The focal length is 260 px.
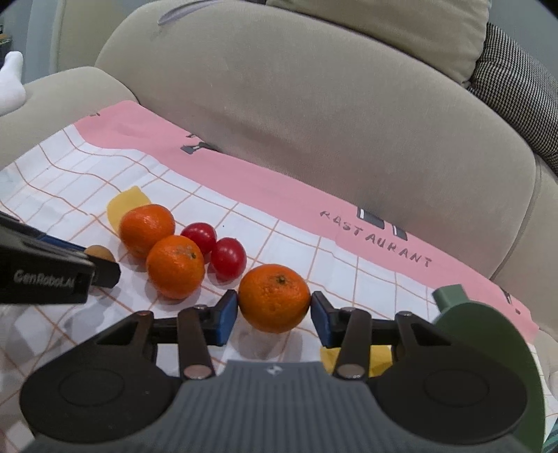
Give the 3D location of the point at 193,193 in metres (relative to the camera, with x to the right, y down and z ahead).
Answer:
(-0.091, -0.046, 0.278)

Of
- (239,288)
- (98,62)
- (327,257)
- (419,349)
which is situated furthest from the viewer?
(98,62)

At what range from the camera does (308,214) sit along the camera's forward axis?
30.9cm

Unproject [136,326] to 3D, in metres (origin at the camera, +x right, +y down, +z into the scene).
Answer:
(-0.049, 0.032, 0.079)

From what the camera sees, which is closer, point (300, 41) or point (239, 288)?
point (239, 288)

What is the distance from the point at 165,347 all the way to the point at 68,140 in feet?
1.181

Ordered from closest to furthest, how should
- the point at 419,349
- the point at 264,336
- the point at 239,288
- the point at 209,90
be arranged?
the point at 419,349 → the point at 239,288 → the point at 264,336 → the point at 209,90

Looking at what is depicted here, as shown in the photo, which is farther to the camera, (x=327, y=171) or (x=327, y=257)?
(x=327, y=171)

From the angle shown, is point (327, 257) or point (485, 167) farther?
point (485, 167)

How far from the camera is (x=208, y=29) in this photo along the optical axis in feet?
1.143

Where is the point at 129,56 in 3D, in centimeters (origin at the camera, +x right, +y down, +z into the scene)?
(-30.9, -37.7, 39.0)

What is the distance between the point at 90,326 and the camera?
0.460 feet

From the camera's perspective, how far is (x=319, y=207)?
0.330 meters

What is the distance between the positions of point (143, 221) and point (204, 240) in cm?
5.1

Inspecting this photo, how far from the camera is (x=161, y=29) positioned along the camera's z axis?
0.360 meters

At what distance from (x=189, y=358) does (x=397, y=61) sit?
1.492 feet

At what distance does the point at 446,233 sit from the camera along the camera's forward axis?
0.359 m

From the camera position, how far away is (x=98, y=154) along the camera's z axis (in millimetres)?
288

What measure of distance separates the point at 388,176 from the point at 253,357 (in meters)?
0.316

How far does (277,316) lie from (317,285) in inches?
4.16

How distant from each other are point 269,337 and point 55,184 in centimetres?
30.2

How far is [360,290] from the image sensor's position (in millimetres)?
242

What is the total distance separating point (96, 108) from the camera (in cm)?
34.1
